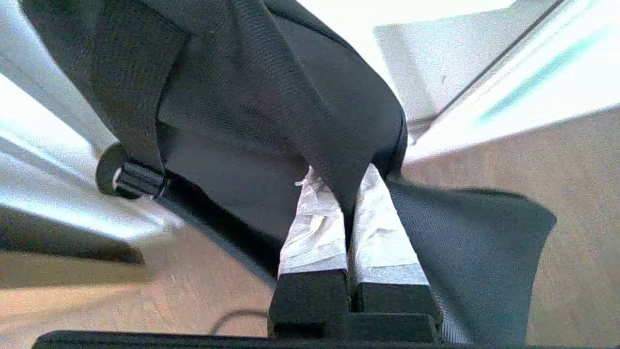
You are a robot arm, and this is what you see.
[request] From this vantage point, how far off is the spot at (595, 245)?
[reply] Maybe 102.7 centimetres.
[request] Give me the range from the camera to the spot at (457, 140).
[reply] 88.6 centimetres.
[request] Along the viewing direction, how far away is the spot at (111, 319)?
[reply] About 70.8 centimetres from the camera.
